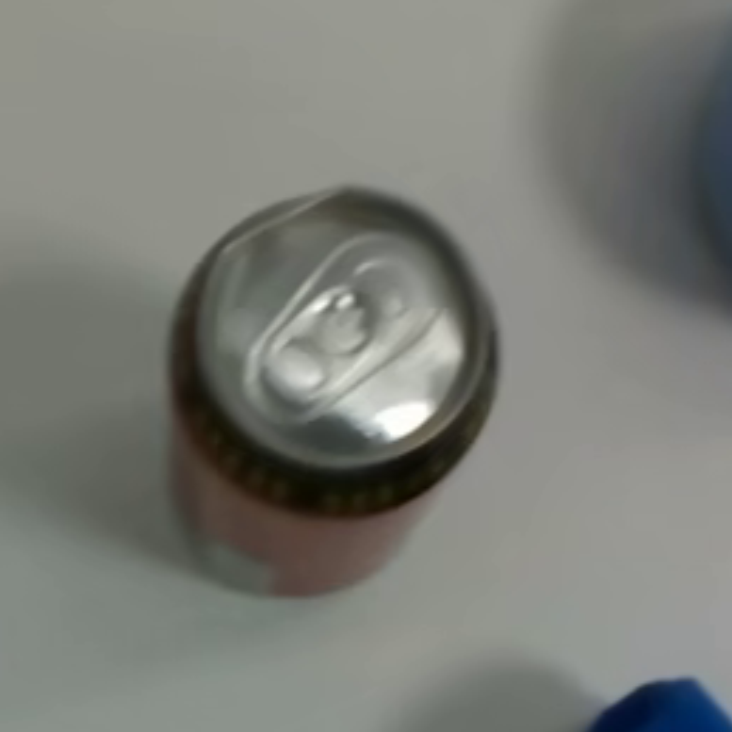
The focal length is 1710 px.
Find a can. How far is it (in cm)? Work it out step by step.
Pixel: (334, 346)
Opposite edges: (173, 391), (493, 391)
Span in the image = 493 - 173 = 320 px
Physical span ≈ 6.0 cm
Distance from the camera = focal length × physical span / span in the image = 1710 × 6.0 / 320 = 32.1 cm
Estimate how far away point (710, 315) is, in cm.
44.1
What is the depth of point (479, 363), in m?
0.320
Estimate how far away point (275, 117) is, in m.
0.447
